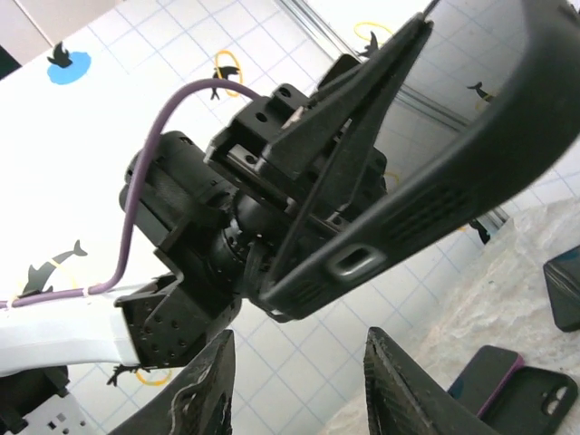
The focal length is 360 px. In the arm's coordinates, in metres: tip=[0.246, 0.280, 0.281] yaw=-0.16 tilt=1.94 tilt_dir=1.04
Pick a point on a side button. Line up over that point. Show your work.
Side button: at (358, 263)
Going straight down, the gripper lands: below the picture
Offset right in the picture ~ 0.023 m
Offset up in the picture ~ -0.039 m (measured in the arm's xy plane; from this camera angle, the point appears above the landing spot)
Picture right, in the arm's axes = (cos(yaw), sin(yaw)) = (cos(-0.16), sin(-0.16)) = (0.987, -0.159)
Picture up, in the arm's axes = (-sin(yaw), cos(yaw)) = (0.159, 0.987)
Move = offset right * picture right + offset up * picture up = 0.023 * (0.987, -0.159) + (-0.039) * (0.159, 0.987) = (0.017, -0.042) m
Goal = tip + move = (0.246, 0.280) + (0.017, -0.042) = (0.263, 0.238) m
Distance to move = sqrt(0.017**2 + (-0.042)**2) = 0.045 m
Lined up already (within 0.02 m)? 0.045 >= 0.02, so no
